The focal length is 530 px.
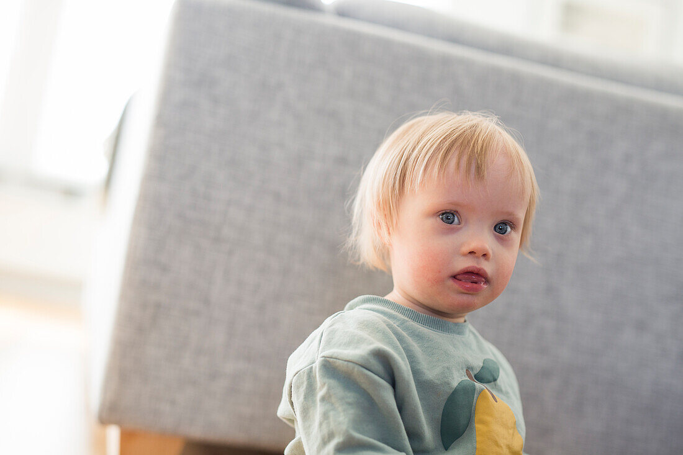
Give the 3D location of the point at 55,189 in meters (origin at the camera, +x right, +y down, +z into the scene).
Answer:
(-1.37, -0.18, 2.53)

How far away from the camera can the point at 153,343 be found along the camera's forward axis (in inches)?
26.3

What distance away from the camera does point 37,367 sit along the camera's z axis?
1229 mm

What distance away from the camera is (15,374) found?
1.12 meters

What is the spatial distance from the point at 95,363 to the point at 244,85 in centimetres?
48

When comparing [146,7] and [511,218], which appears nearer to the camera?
[511,218]

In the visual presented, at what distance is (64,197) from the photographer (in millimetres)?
2516

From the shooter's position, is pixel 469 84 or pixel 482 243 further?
pixel 469 84

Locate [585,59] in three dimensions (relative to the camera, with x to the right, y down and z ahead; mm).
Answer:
(400, -275, 865)

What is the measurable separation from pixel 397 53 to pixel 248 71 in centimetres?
21

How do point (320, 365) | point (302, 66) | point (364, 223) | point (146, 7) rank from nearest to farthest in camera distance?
point (320, 365) → point (364, 223) → point (302, 66) → point (146, 7)

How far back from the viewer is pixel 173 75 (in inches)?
27.3

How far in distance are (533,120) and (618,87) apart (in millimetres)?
172

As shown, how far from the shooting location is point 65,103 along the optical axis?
8.43 feet

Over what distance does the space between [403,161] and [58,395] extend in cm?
94

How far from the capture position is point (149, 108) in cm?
73

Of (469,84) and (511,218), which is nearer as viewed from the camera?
(511,218)

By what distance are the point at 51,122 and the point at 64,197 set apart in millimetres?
391

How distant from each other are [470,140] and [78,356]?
1.35 metres

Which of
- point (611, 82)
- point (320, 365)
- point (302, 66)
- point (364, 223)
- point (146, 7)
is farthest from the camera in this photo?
point (146, 7)

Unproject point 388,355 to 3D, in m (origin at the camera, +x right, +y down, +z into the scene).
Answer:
(0.04, 0.11, 0.45)

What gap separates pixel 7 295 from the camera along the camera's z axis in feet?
7.34

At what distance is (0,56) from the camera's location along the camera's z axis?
8.22 ft
